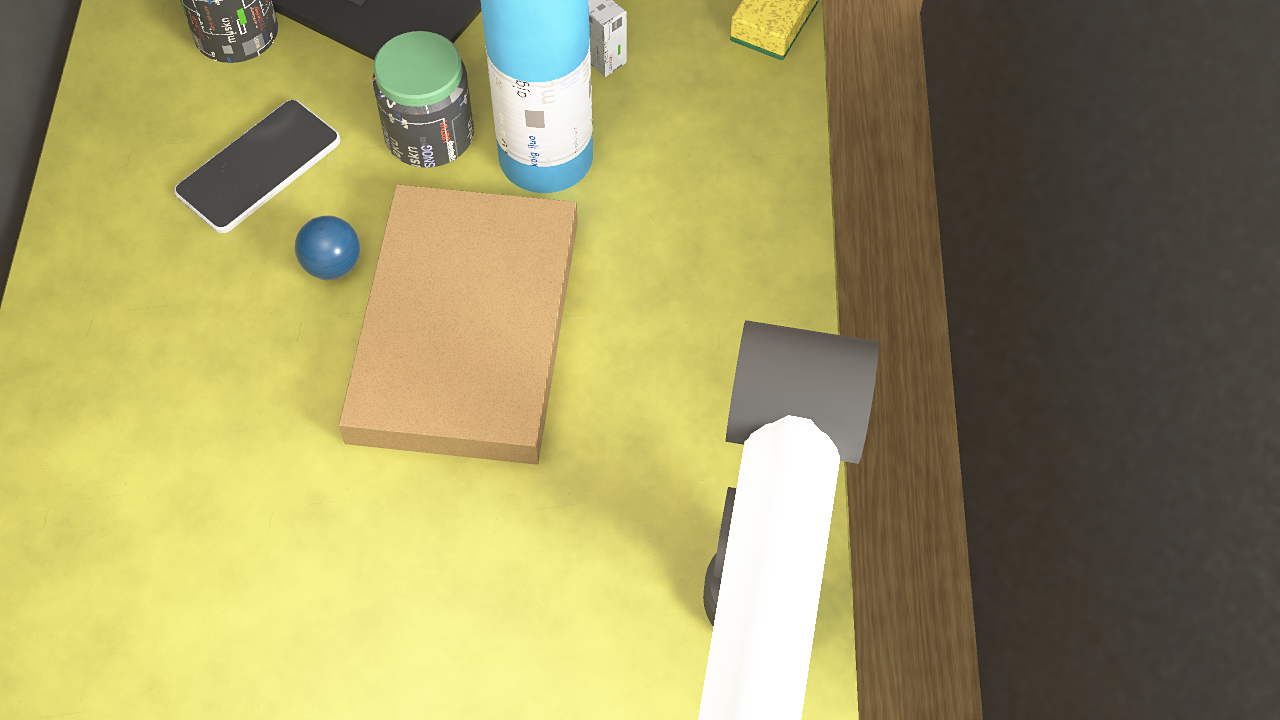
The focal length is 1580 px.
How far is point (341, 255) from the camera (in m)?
1.356
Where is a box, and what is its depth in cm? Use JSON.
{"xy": [462, 325], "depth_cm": 133.1}
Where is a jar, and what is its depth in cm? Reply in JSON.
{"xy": [423, 99], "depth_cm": 137.3}
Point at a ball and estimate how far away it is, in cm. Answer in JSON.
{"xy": [327, 247], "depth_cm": 135.0}
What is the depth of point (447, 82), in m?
1.377
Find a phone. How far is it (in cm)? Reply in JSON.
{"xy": [257, 166], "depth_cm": 144.6}
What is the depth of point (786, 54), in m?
1.527
